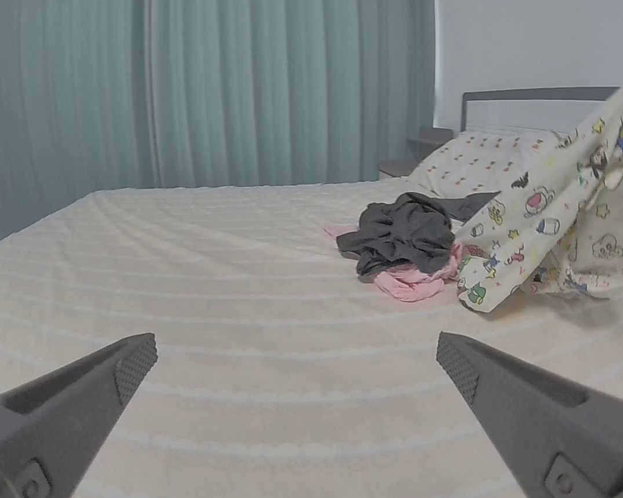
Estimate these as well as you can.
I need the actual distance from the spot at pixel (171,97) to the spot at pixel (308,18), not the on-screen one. 87 centimeters
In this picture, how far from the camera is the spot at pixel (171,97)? 138 centimeters
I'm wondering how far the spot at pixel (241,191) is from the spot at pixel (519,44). 138 centimeters
